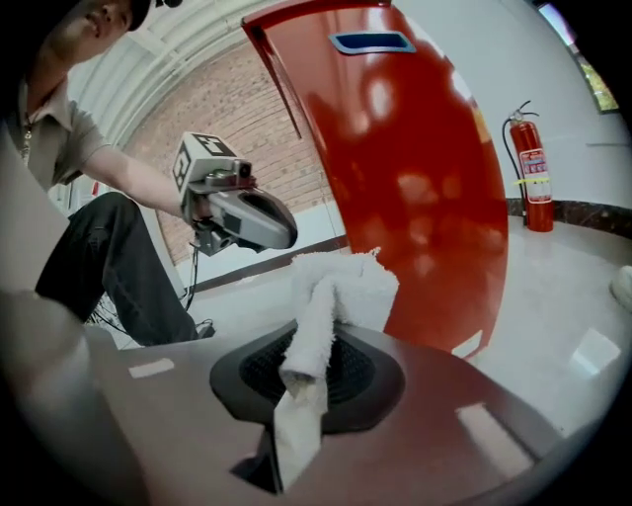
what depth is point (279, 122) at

Somewhere near 36.9 inches.

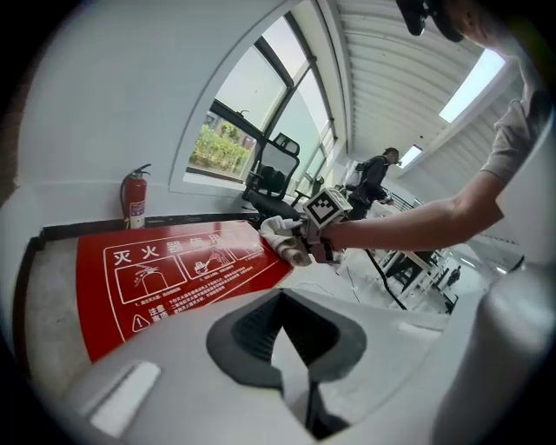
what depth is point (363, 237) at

Somewhere near 9.2 inches.

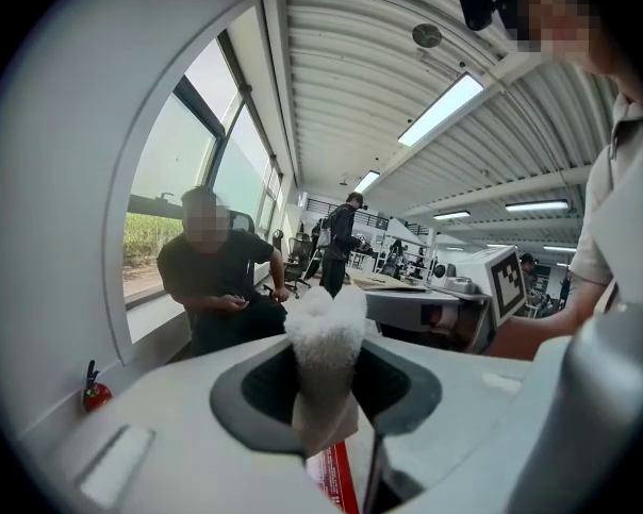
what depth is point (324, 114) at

Somewhere near 73.4 inches.

